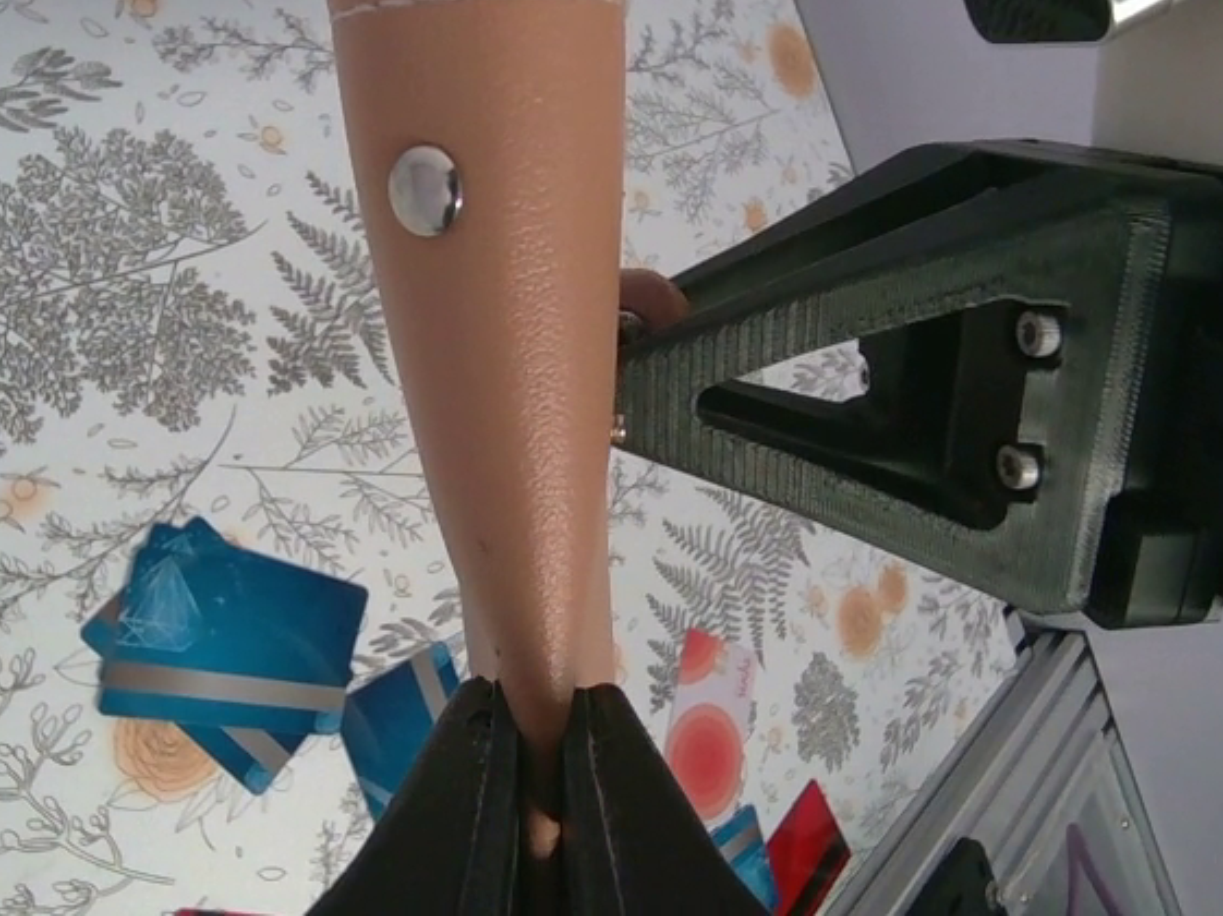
sensor-to-red card @ (807, 849) distance (inches):
19.2
the blue card @ (240, 622) width, estimated (inches):
2.3
physical length of the blue card @ (240, 622) (inches):
3.3
